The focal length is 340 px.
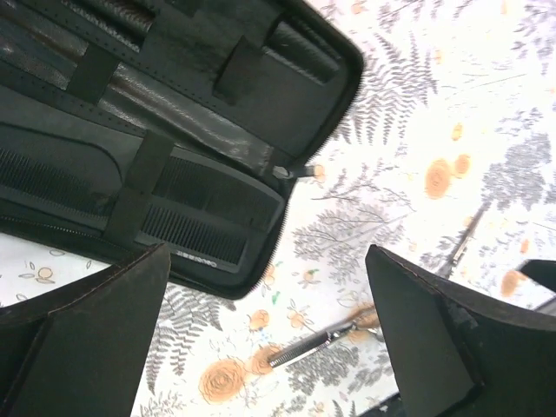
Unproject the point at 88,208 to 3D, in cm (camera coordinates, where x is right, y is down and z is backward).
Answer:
(-11.4, -0.2, -21.0)

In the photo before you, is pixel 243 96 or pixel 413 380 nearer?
pixel 413 380

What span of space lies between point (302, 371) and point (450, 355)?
26.3 cm

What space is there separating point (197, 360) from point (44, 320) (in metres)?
0.221

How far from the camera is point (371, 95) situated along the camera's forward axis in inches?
11.96

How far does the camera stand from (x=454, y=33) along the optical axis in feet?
1.110

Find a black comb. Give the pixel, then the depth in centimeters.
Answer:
(191, 221), 23.9 centimeters

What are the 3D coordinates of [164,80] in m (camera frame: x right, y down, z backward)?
(-0.067, -0.083, -0.214)

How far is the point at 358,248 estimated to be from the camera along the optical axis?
325 millimetres

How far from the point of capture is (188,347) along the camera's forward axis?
26.3cm

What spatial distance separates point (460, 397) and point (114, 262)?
0.674ft

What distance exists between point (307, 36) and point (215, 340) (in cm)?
23.7

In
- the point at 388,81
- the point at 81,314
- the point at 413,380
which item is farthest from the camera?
the point at 388,81

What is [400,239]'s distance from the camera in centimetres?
34.9

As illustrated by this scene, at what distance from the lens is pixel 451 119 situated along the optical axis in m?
0.355

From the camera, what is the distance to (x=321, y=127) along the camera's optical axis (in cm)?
26.4

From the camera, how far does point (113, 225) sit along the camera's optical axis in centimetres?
21.7

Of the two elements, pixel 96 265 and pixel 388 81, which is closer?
pixel 96 265
